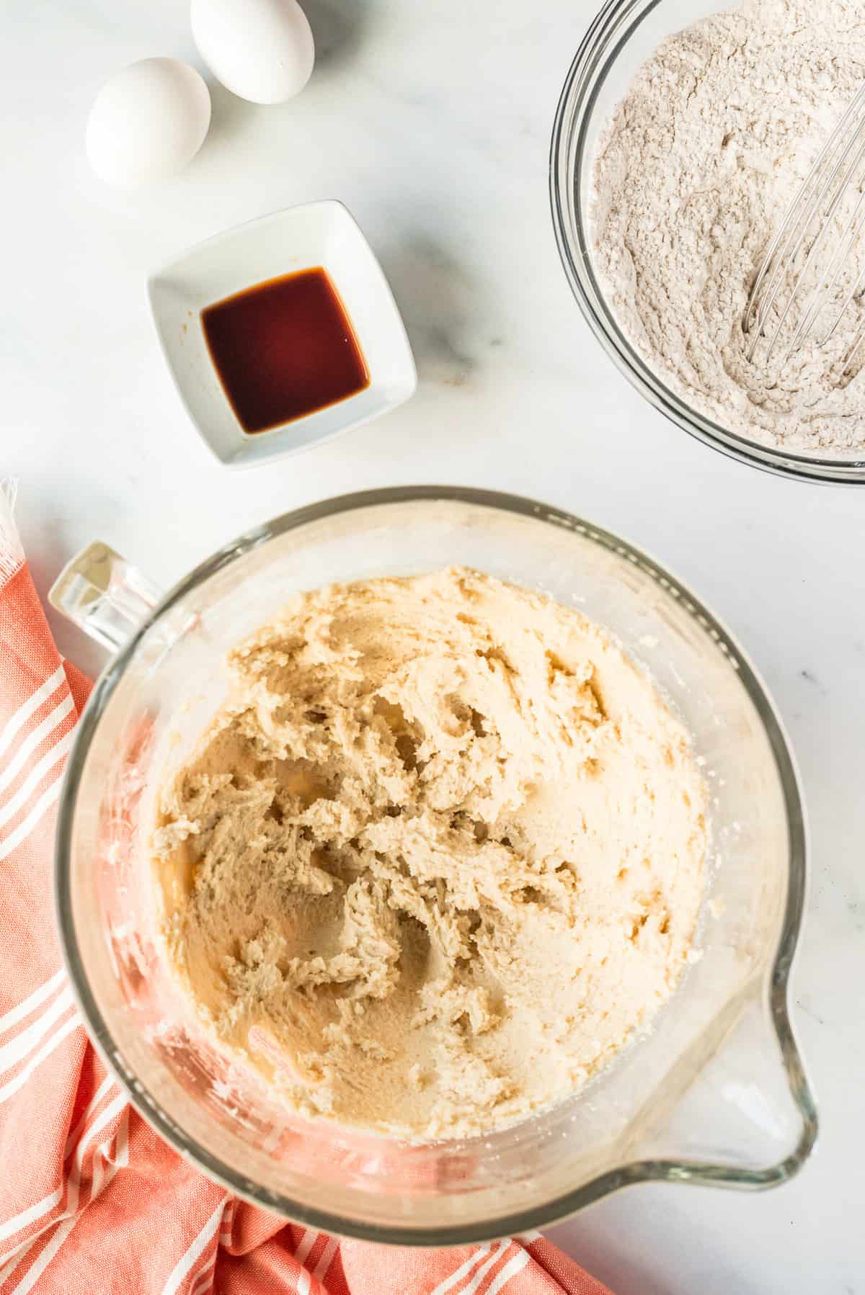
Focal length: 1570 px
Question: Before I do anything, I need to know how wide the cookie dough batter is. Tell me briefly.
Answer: 19.2 cm or so.

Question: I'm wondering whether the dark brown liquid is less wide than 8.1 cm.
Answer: Yes.

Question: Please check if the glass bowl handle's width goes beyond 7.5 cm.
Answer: No.

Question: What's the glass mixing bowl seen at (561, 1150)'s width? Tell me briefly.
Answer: 25.3 cm

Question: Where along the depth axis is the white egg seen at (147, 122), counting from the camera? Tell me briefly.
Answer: I'd say 57.9 cm.

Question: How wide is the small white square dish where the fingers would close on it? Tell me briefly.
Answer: Around 8.6 cm across.

